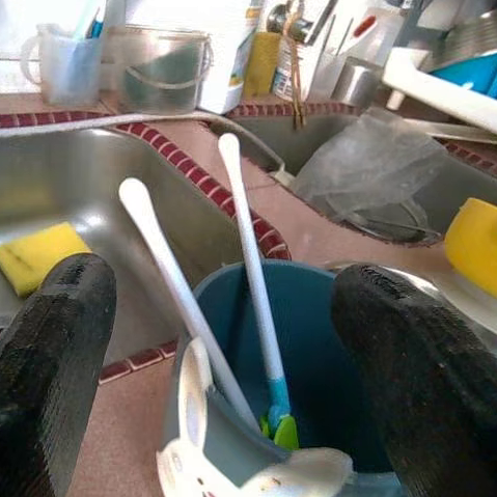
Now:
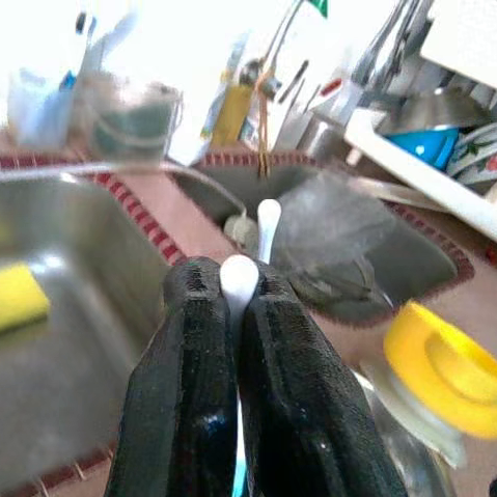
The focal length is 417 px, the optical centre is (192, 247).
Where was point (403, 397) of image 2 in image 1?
[472, 295]
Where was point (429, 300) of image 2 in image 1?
hidden
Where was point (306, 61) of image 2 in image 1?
out of view
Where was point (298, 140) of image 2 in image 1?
[333, 88]
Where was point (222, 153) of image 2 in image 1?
[255, 104]
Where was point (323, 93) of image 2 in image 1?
[356, 34]
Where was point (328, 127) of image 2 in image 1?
[364, 70]
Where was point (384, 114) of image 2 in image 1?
[425, 53]
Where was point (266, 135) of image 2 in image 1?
[299, 82]
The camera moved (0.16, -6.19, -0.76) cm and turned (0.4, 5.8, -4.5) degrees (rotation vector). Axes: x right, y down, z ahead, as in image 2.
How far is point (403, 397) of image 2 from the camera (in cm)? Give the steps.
In image 1: (472, 295)
Lens distortion: small
Corrected for the turn = (472, 295) rotated by (-0.4, -5.8, 4.5) degrees = (410, 314)
Parallax in y = 314 − 397 = -83 px
Pixels from centre = 314 − 247 = 67 px
Depth = (focal length × move down − pixels from centre × move ahead) ÷ parallax = (417 × (-6.19) − 67 × (-0.76)) ÷ (-83) = (-2581.23 − (-50.92)) ÷ (-83) = -2530.31 ÷ (-83) = 30.5 cm
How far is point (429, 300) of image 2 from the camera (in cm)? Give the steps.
In image 1: hidden, so can't triangulate
Estimated depth ≈ 49.7 cm
